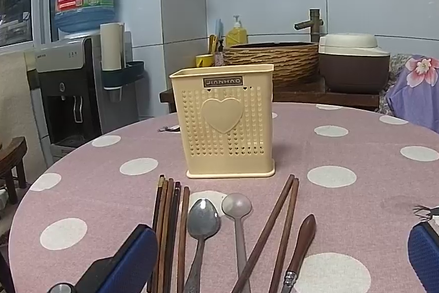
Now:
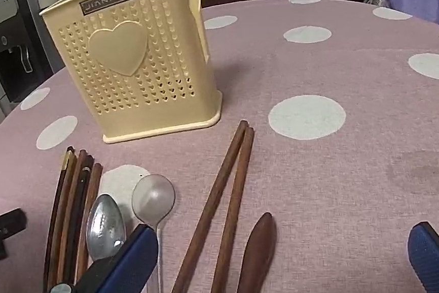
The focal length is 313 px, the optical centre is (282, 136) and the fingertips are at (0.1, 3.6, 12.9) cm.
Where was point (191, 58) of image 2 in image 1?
[266, 130]
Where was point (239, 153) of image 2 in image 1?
[291, 189]
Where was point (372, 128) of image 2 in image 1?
[372, 185]
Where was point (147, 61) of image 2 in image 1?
[238, 126]
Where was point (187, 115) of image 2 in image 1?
[254, 167]
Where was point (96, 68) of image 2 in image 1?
[201, 123]
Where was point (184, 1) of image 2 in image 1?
[269, 94]
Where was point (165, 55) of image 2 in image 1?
[250, 125]
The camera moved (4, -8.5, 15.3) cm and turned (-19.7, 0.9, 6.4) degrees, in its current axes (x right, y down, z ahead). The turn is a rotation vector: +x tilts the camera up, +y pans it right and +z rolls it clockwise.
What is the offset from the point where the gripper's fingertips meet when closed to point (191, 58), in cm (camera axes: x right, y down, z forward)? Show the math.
Match in image 1: (266, 130)
Lens distortion: too large to triangulate
Estimated depth ~ 24.9 cm
Right of the camera ~ -7.7 cm
Down from the camera ~ -6.6 cm
Offset = (right, down, depth) - fingertips = (-7.7, -6.6, 24.9) - (0.1, 3.6, 12.9) = (-7.8, -10.2, 12.0) cm
Between the fingers? no
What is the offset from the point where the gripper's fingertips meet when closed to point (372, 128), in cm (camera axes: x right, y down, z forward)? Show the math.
Match in image 1: (372, 185)
Lens distortion: small
With the camera's turn undone = (372, 185) rotated by (19.7, -0.9, -6.4) degrees = (366, 66)
Parallax in y = 66 - 128 = -62 px
Pixels from centre = 66 - 136 = -70 px
Depth = (focal length * move down - pixels from centre * move ahead) / parallax = (313 * (-8.5) - (-70) * 15.3) / (-62) = (-2660.5 - (-1071)) / (-62) = -1589.5 / (-62) = 25.6 cm
Right of the camera ~ 7.6 cm
Down from the camera ~ -0.7 cm
Offset = (right, down, depth) - fingertips = (7.6, -0.7, 25.6) - (0.1, 3.6, 12.9) = (7.5, -4.3, 12.7) cm
Between the fingers? no
